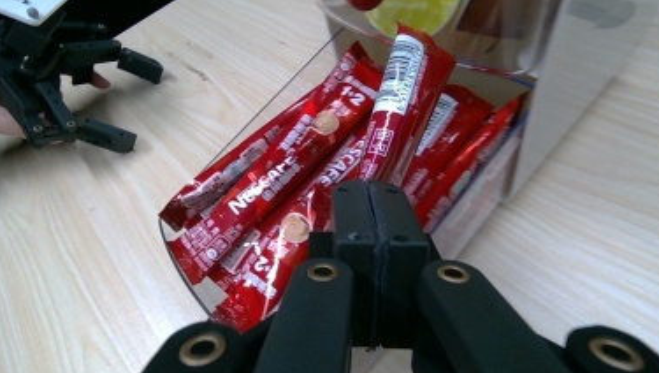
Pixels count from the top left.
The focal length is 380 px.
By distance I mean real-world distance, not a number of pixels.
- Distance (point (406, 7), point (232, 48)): 280 mm
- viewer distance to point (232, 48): 395 mm
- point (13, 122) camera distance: 308 mm
